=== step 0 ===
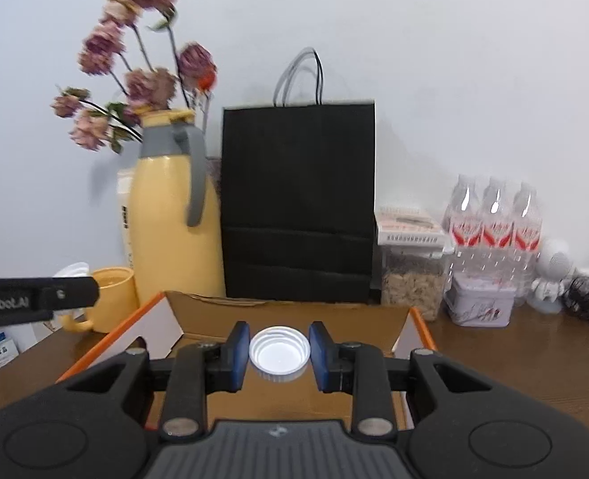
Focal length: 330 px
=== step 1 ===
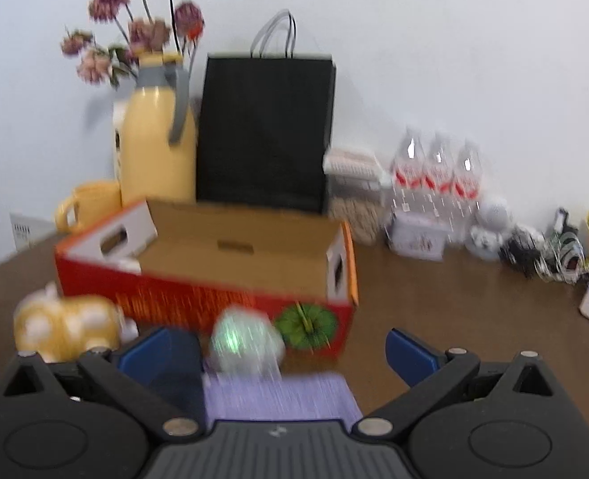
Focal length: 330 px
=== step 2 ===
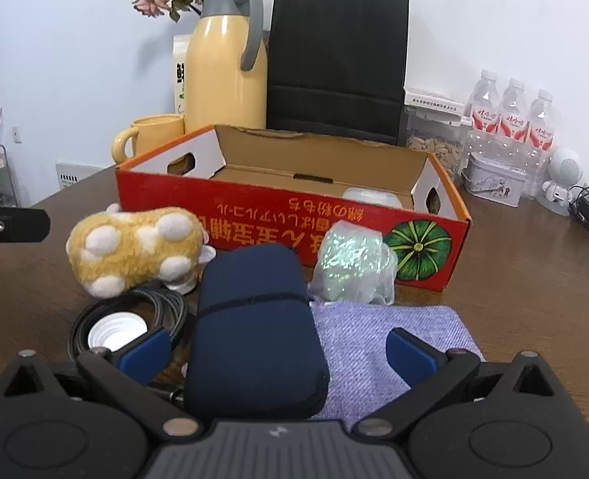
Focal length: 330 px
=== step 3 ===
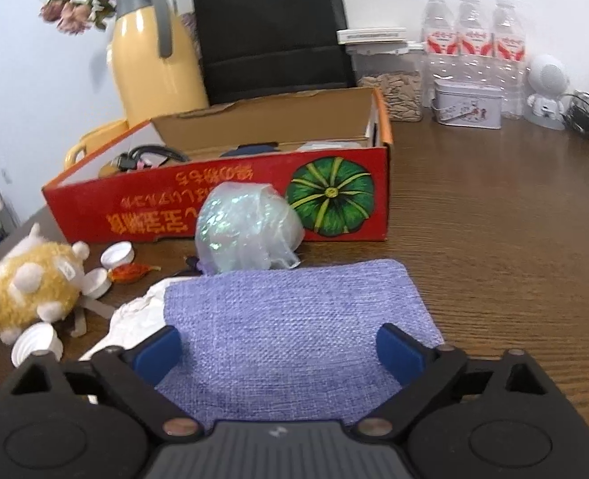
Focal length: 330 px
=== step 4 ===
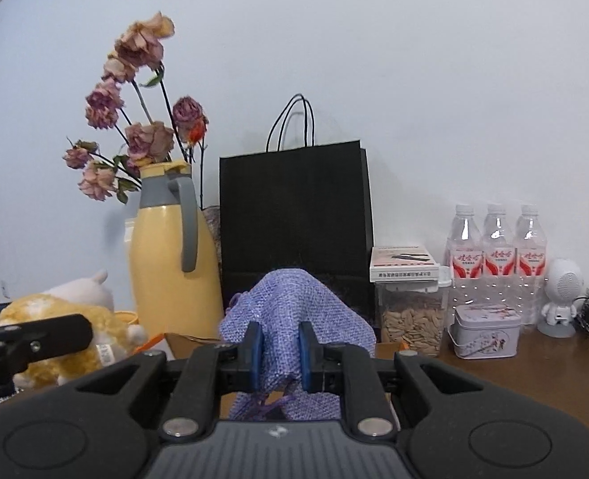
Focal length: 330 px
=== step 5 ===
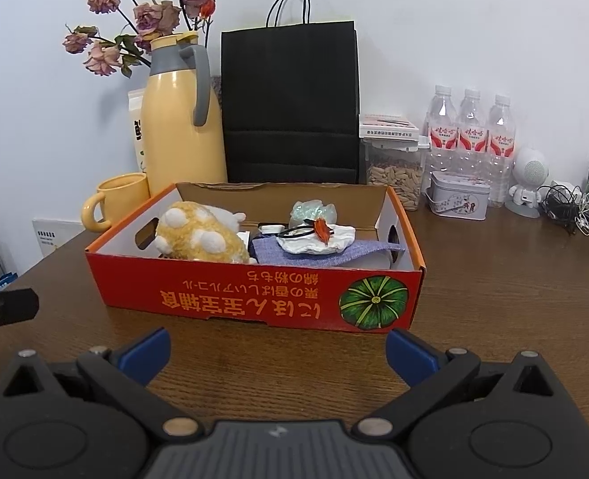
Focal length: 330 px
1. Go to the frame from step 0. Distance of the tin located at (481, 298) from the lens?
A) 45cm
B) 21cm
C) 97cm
A
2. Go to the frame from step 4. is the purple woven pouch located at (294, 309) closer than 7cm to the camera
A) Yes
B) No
B
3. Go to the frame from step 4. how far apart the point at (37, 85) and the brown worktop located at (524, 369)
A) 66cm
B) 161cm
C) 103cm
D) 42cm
B
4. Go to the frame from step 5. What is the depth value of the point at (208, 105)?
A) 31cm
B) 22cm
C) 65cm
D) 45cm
D
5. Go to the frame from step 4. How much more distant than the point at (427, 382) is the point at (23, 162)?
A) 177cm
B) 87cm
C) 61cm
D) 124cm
B
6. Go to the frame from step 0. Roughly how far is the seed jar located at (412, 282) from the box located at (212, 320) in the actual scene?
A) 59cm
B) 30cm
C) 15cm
B
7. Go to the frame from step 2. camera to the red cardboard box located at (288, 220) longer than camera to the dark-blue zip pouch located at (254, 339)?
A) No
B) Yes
B
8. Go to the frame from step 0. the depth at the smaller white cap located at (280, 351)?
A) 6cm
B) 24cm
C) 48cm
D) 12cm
D
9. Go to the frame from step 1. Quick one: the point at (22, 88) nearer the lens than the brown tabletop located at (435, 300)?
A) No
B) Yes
A
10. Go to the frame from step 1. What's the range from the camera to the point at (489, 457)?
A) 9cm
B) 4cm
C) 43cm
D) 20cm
B
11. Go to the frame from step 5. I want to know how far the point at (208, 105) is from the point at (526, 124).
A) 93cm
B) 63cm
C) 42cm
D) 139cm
B
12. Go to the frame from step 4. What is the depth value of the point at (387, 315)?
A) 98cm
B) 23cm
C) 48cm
C
